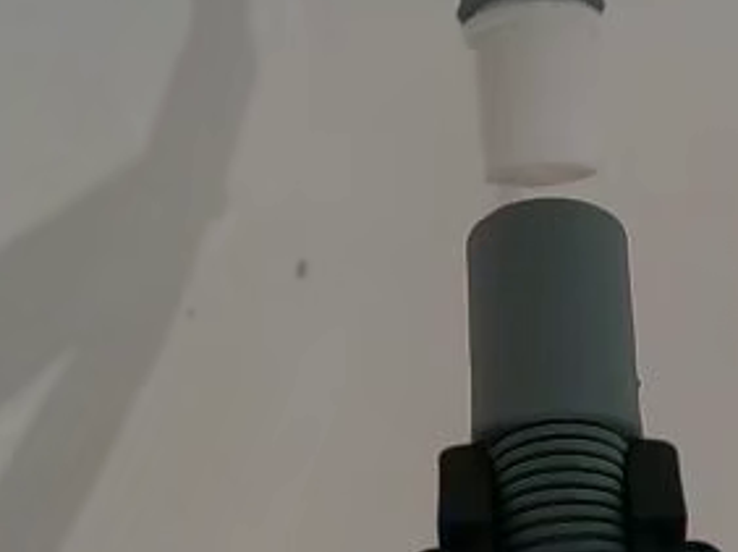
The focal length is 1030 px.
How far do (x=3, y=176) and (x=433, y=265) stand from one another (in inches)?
5.87

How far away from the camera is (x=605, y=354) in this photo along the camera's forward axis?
163mm

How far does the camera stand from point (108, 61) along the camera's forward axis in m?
0.22

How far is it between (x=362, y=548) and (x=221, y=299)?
0.338 ft

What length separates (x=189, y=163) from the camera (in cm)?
24.3

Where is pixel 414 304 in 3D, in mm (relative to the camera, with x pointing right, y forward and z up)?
(15, 323, -9)

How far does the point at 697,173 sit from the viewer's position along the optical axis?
0.43 metres

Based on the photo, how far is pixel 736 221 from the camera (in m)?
0.42

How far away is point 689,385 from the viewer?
1.424 feet

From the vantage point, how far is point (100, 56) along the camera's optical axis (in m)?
0.22

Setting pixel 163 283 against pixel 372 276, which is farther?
pixel 372 276

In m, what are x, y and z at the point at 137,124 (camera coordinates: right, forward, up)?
(-0.048, 0.231, 0.032)

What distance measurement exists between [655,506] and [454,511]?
0.03 meters

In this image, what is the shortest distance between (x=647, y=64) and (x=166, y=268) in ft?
0.93

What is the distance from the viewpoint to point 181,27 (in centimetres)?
23.7

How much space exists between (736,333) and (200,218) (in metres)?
0.26

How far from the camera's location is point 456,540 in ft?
0.50

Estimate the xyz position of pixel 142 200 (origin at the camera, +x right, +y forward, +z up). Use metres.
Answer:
(-0.048, 0.235, 0.016)

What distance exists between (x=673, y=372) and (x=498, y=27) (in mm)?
289
